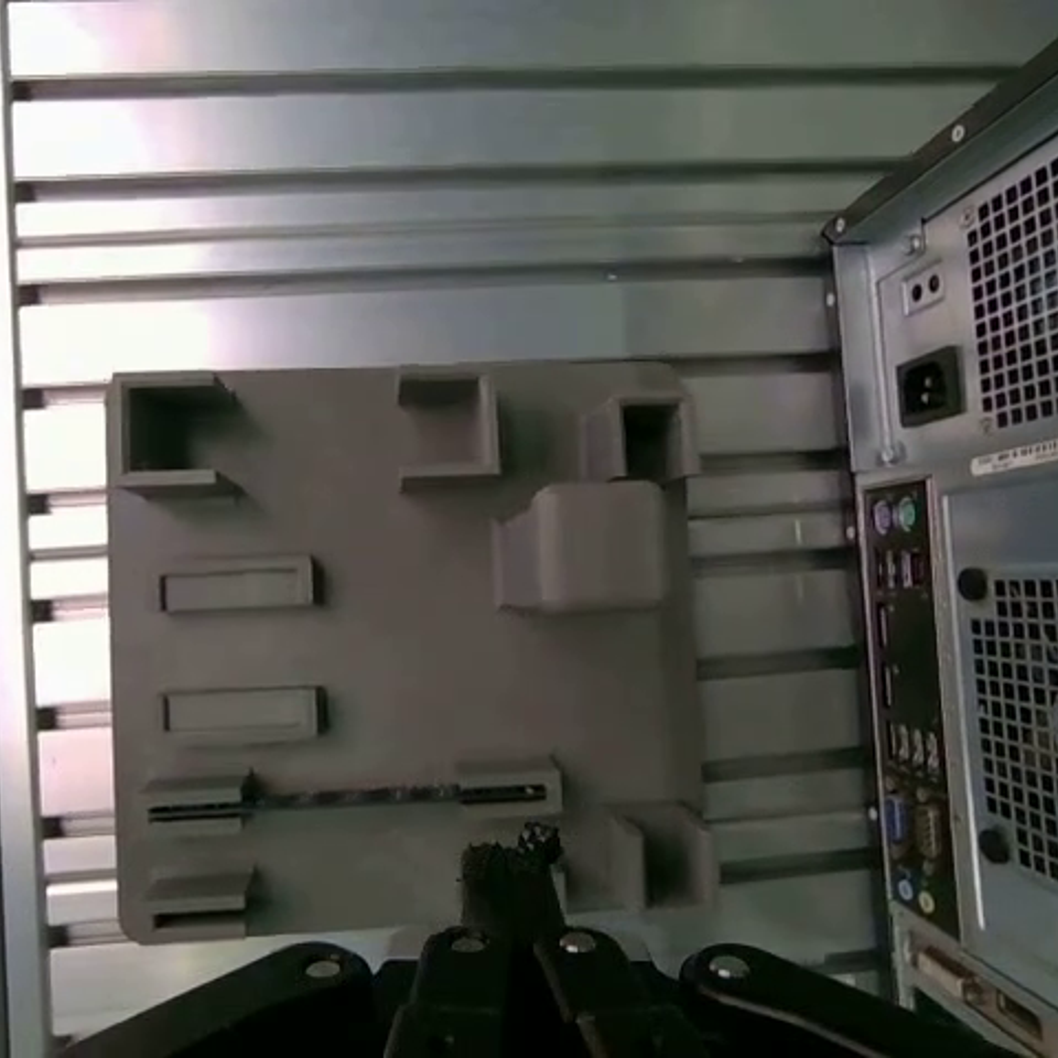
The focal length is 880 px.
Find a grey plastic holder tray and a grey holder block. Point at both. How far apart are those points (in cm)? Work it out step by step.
Grey plastic holder tray: at (402, 638), depth: about 32.3 cm
Grey holder block: at (583, 552), depth: about 19.0 cm
Offset in the image plane: about 5.7 cm
Depth offset = 32.3 - 19.0 = 13.3 cm
Distance = sqrt(offset in the image plane^2 + depth offset^2) = sqrt(5.7^2 + 13.3^2) = 14.5 cm
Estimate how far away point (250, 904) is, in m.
0.32
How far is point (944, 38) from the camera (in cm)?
36.3
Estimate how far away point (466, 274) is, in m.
0.34
